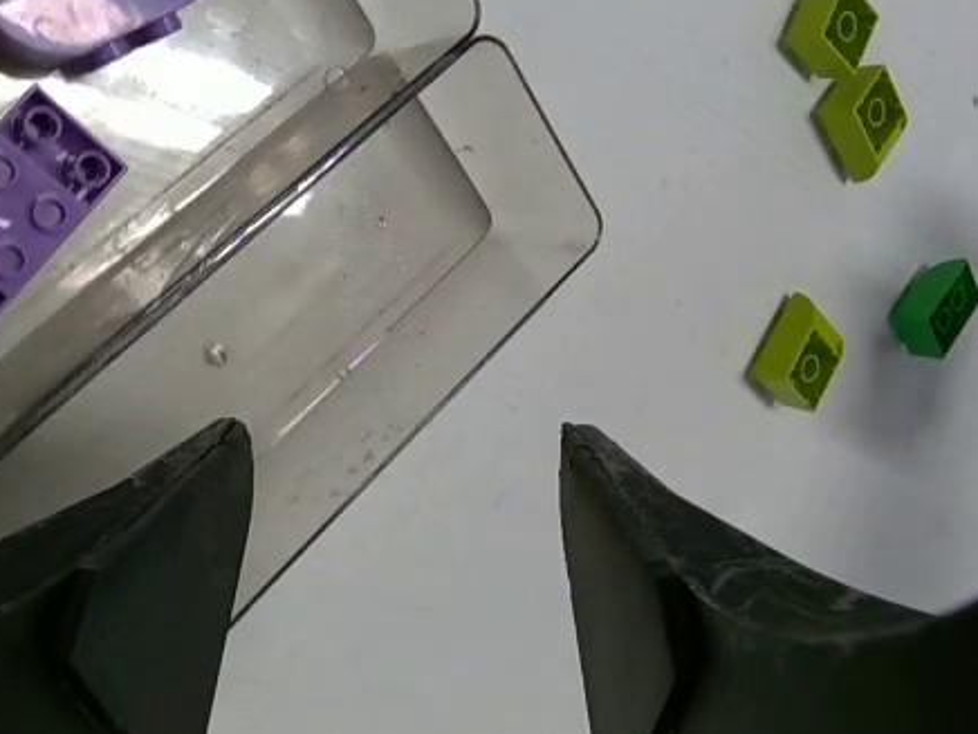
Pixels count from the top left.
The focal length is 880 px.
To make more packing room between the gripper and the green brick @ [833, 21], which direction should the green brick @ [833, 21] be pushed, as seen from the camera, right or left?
right
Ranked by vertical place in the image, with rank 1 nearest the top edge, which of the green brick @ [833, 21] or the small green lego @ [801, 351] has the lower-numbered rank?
the green brick
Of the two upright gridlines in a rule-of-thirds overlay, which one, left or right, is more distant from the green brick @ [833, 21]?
left
